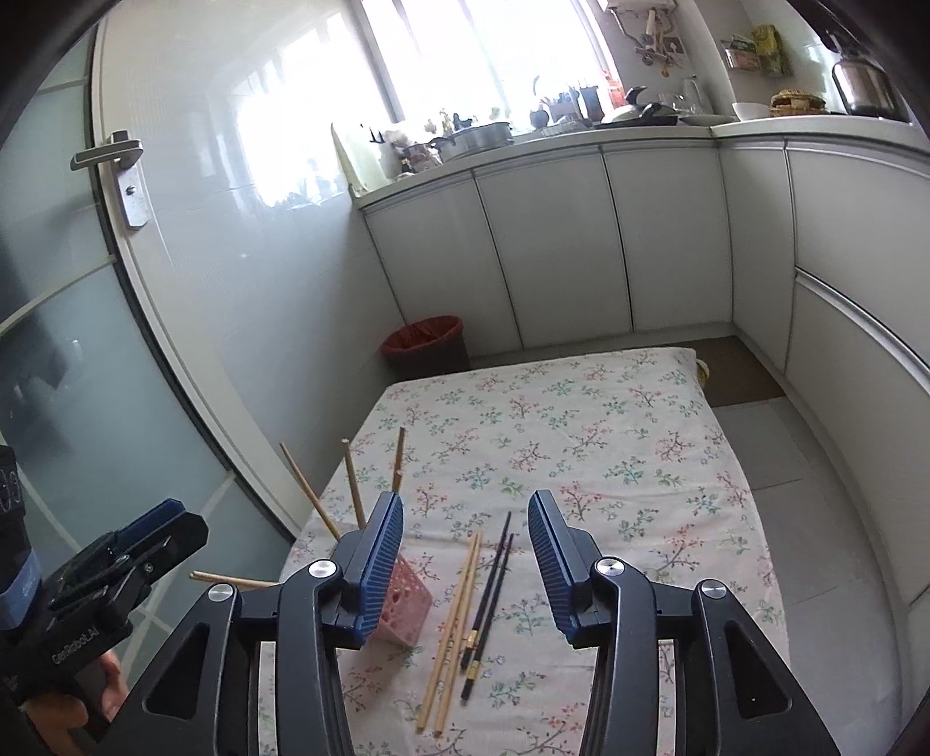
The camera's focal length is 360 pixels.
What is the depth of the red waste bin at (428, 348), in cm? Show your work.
True size ≈ 24.1 cm
Edge pixels: (384, 356), (463, 341)
Size in the image = √((463 - 384)² + (356 - 341)²) = 80 px
Depth = focal length · true size / size in the image = 360 · 24.1 / 80 = 108.5 cm
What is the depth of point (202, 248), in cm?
48.5
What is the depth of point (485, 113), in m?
1.226
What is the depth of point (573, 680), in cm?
23.5
